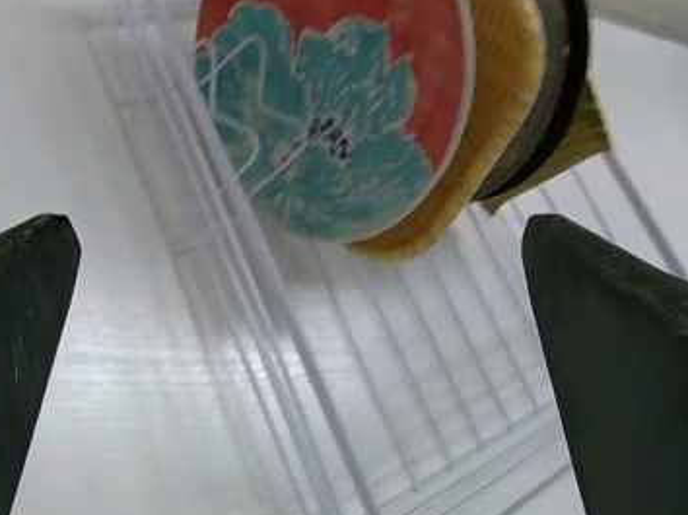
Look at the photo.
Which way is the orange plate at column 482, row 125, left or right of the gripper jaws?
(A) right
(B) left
(A)
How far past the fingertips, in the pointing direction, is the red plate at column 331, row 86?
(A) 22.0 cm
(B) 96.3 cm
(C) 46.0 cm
(A)
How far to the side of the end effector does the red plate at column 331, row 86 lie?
Right by 0.9 cm
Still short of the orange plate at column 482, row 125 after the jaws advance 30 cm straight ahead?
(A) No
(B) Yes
(A)
